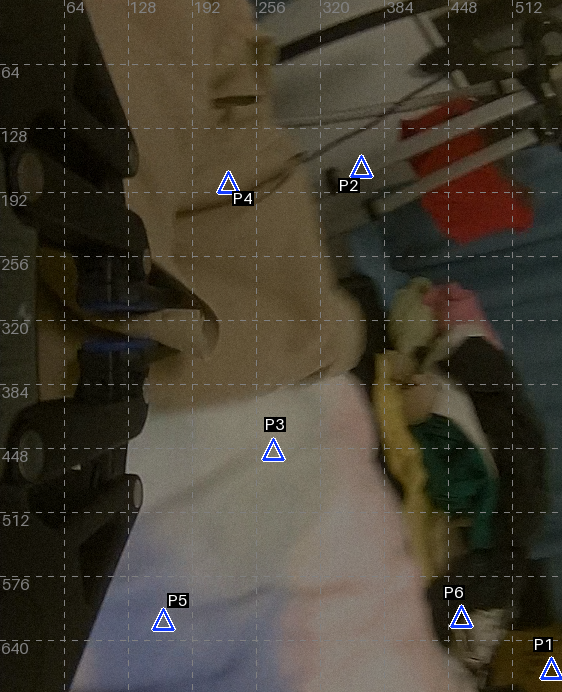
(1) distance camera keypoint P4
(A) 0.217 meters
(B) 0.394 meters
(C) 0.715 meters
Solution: (A)
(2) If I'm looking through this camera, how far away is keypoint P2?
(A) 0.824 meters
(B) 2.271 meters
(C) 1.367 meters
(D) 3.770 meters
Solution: (A)
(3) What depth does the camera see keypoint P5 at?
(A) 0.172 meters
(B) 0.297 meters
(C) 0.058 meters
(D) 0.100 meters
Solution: (A)
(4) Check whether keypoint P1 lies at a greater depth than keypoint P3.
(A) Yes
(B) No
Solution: (A)
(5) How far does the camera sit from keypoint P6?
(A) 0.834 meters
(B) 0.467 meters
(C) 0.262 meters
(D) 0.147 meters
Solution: (A)
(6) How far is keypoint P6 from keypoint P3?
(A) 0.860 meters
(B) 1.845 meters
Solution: (A)
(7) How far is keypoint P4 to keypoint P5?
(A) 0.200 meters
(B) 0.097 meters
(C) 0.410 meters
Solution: (A)
